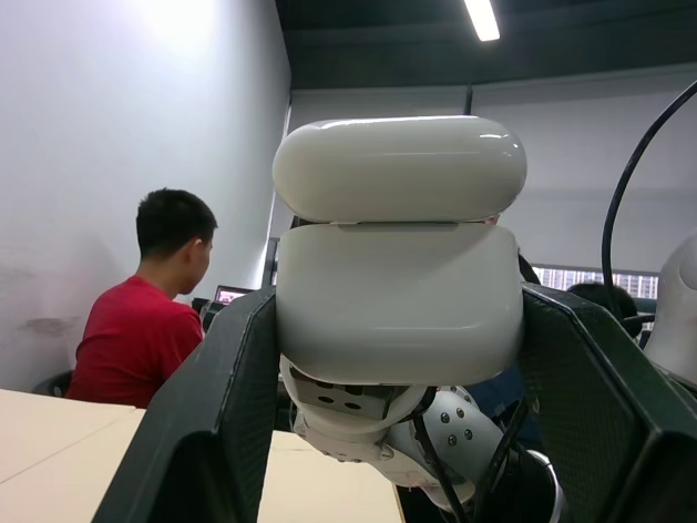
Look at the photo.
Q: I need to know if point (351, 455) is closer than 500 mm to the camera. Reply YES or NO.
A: YES
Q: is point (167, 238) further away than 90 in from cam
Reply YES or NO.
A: NO
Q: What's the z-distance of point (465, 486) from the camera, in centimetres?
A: Roughly 24 cm
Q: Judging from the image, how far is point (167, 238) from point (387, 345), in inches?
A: Roughly 41 in
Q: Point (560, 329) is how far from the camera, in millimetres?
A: Roughly 77 mm
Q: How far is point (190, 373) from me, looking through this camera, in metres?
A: Roughly 0.07 m
